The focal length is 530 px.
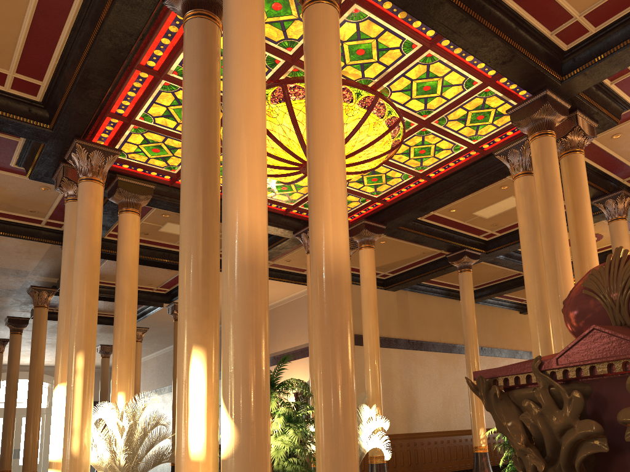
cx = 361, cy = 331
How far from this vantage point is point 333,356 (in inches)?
171

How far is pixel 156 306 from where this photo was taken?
57.7ft

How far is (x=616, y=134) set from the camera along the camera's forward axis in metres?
9.25

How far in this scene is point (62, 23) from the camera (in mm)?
6149

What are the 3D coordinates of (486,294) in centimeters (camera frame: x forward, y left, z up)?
(1876, -454, 130)

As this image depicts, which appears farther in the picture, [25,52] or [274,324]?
[274,324]

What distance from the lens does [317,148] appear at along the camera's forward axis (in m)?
4.71

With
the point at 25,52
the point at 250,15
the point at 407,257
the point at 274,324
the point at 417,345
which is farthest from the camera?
the point at 274,324

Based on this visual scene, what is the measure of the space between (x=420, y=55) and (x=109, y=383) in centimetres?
3142

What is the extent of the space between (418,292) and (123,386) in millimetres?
11085

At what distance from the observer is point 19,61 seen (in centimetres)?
670

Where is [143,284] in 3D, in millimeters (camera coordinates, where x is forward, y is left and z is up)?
(16159, 6488, 1402)

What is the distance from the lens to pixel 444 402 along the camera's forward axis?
18110mm

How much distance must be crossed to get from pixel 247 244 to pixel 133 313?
5.75 m

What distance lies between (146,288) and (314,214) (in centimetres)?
1342

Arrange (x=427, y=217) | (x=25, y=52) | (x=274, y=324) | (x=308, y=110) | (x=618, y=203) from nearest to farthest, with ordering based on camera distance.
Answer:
1. (x=308, y=110)
2. (x=25, y=52)
3. (x=618, y=203)
4. (x=427, y=217)
5. (x=274, y=324)

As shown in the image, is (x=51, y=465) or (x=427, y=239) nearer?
(x=51, y=465)

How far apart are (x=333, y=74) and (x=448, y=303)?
1479cm

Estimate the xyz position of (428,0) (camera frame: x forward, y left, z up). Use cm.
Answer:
(575, -72, 356)

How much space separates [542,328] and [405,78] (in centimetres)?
420

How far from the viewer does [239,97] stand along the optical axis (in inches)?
165

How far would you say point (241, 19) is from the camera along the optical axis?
14.2ft

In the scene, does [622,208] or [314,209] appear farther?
[622,208]
